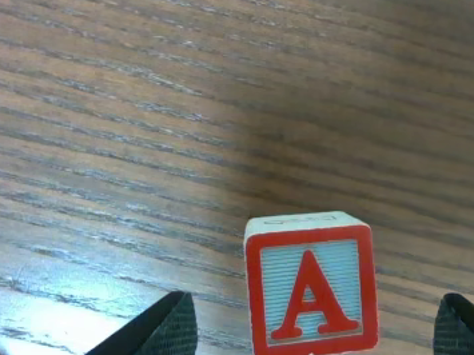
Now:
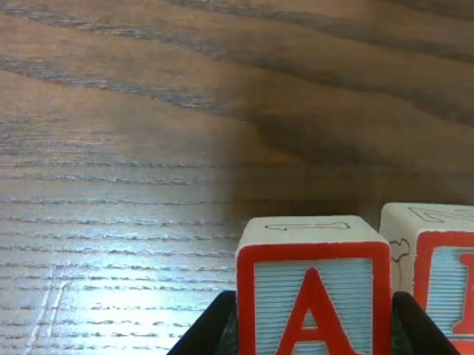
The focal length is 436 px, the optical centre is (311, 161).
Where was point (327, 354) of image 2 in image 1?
moved
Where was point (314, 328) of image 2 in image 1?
moved
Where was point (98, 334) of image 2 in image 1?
out of view
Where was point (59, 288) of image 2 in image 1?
out of view
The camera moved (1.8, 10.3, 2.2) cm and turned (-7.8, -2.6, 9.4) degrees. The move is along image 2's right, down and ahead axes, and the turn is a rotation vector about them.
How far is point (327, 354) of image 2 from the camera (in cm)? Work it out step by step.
In image 1: it moved, so can't triangulate
Estimated depth ≈ 8.0 cm
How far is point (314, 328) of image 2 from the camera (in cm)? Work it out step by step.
In image 1: it moved, so can't triangulate
Estimated depth ≈ 7.9 cm
